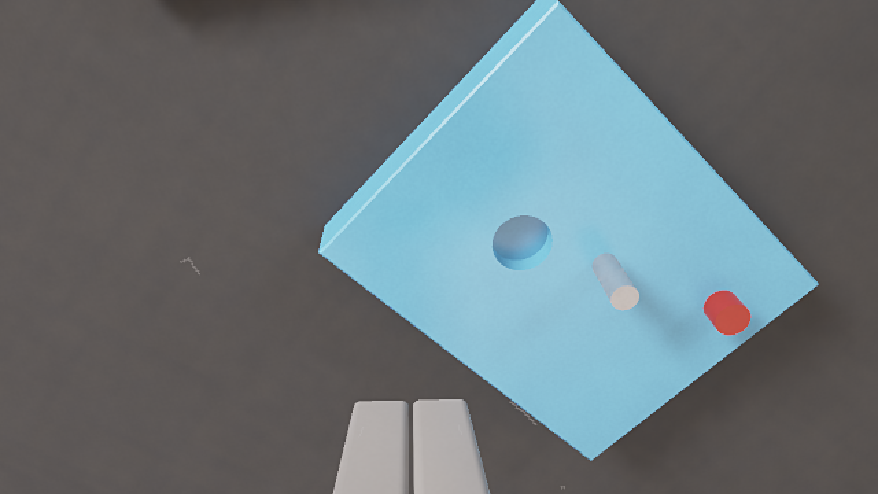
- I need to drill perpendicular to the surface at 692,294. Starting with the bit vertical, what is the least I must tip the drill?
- 0°
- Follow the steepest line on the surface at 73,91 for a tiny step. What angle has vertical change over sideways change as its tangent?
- 0°
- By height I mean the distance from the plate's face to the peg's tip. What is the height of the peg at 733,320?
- 0.7 centimeters
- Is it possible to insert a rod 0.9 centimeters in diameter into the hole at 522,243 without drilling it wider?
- yes
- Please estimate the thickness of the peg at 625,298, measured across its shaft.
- 0.6 centimeters
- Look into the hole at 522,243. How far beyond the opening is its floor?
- 0.5 centimeters
